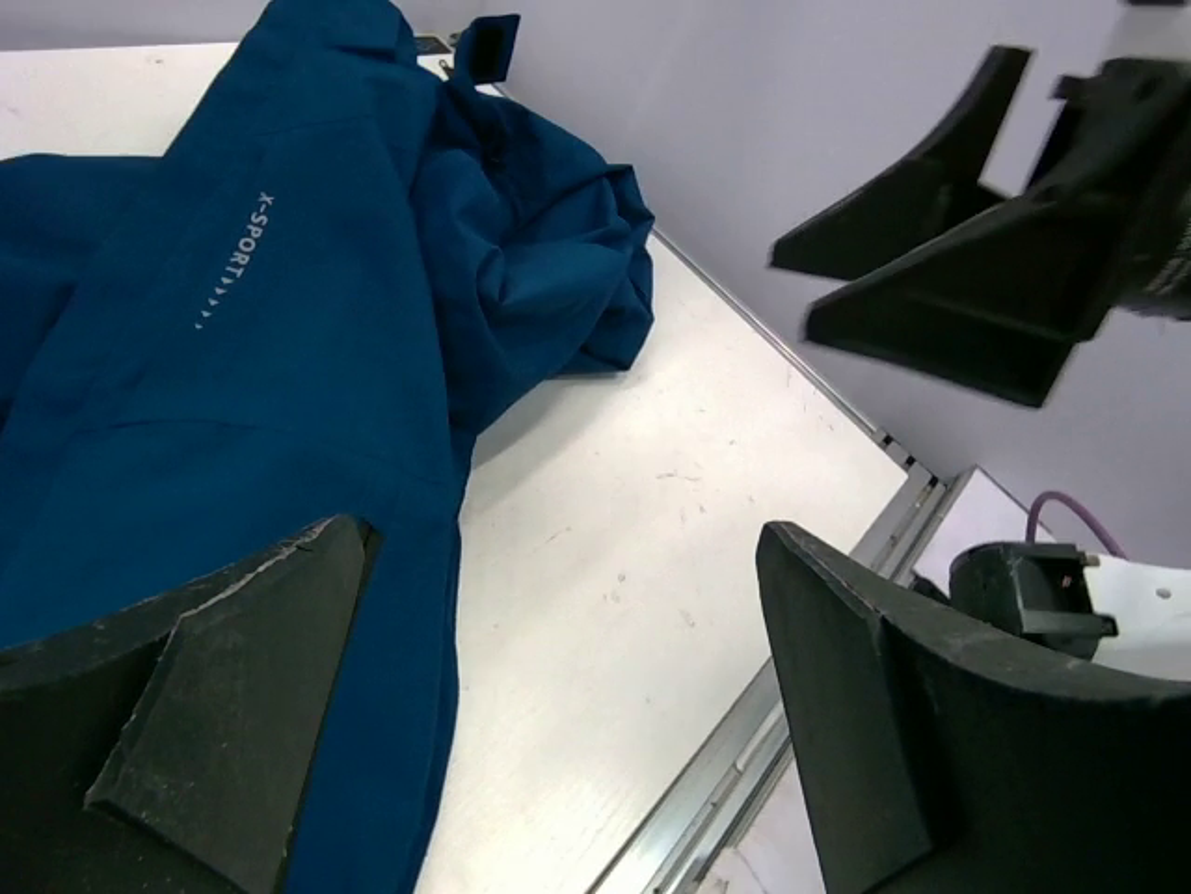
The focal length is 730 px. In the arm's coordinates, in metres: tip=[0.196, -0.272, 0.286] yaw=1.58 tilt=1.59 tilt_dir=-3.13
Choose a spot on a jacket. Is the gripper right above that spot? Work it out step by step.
Jacket: pixel (224, 338)
Going straight down, the gripper lands at: (359, 802)
Offset right in the picture ≈ -0.113 m
Offset up in the picture ≈ 0.192 m
Picture right, in the arm's axes = (cos(yaw), sin(yaw)) = (cos(1.58), sin(1.58)) = (-0.009, 1.000)
Picture up, in the arm's axes = (-sin(yaw), cos(yaw)) = (-1.000, -0.009)
Move = offset right · picture right + offset up · picture up = -0.113 · (-0.009, 1.000) + 0.192 · (-1.000, -0.009) = (-0.191, -0.115) m
New position = tip + move = (0.196, -0.272) + (-0.191, -0.115) = (0.005, -0.387) m
Distance to move = √((-0.191)² + (-0.115)²) = 0.223 m
Lined up (within 0.02 m)? 0.223 ≥ 0.02, so no
